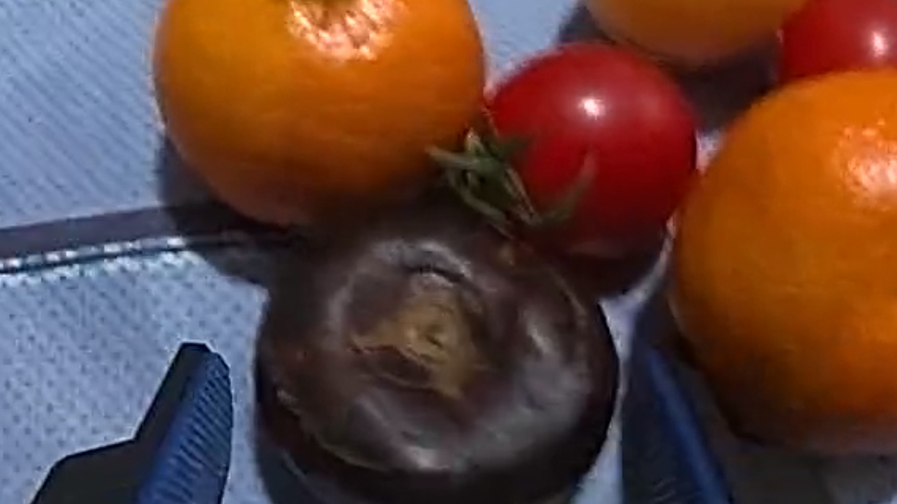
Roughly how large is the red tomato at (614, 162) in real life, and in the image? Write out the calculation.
Actual size ≈ 2.9 cm
Edge pixels: (558, 50), (656, 246)
Apparent size = √((656 - 558)² + (246 - 50)²) = 219 px
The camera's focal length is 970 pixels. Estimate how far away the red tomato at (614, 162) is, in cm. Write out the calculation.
Distance from the camera = focal length × actual size / apparent size = 970 × 2.9 / 219 = 12.8 cm
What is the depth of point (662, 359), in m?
0.110
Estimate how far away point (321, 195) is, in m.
0.121
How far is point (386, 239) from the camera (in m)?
0.115
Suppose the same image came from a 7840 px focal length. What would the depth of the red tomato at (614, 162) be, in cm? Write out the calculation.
Distance from the camera = focal length × actual size / apparent size = 7840 × 2.9 / 219 = 103.8 cm
